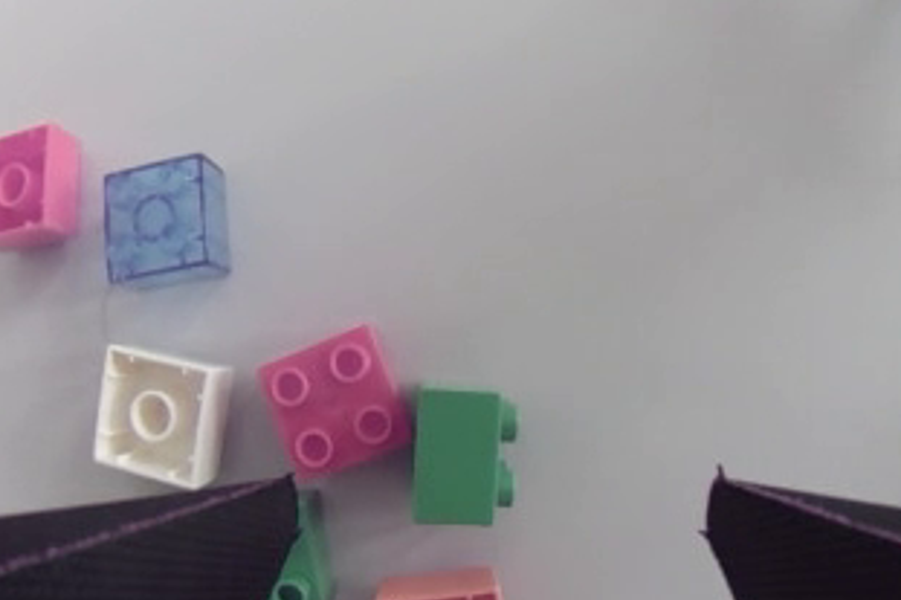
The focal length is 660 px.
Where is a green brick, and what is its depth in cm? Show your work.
Position in the image: (459, 456)
Edges: (459, 522), (466, 389)
Span in pixels = √((466 - 459)² + (522 - 389)²) = 133 px
Physical span ≈ 3.1 cm
Distance from the camera = focal length · physical span / span in pixels = 660 · 3.1 / 133 = 15.4 cm
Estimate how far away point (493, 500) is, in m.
0.146
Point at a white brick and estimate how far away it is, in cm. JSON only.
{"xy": [160, 413], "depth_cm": 15.8}
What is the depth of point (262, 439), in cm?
17.3
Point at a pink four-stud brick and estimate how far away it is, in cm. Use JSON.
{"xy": [334, 404], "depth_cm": 15.6}
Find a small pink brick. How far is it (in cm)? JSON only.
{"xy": [27, 184], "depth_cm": 15.0}
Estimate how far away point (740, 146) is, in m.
0.189
